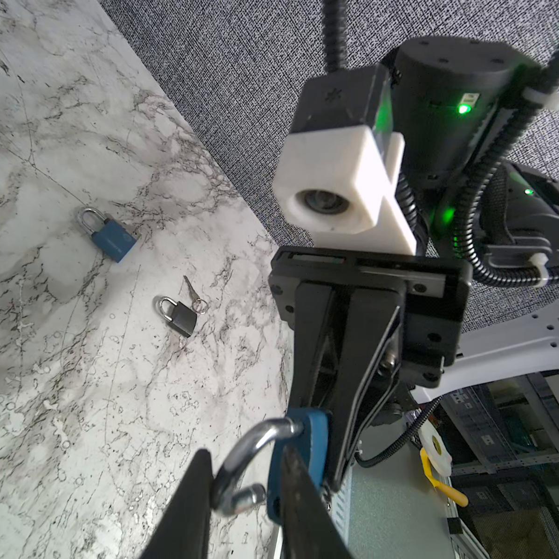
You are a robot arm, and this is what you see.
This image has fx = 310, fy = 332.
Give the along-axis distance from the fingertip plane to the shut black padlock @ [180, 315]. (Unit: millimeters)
Around 249 mm to go.
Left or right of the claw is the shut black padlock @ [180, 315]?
Left.
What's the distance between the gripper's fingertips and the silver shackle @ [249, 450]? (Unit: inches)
0.4 in.
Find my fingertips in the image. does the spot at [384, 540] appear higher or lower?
The spot at [384, 540] is lower in the image.
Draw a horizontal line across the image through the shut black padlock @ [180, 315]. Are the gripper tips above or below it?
In the image, the gripper tips are below the shut black padlock @ [180, 315].
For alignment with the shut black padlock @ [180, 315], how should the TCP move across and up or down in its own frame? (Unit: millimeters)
You'd move 70 mm to the left and 102 mm down.
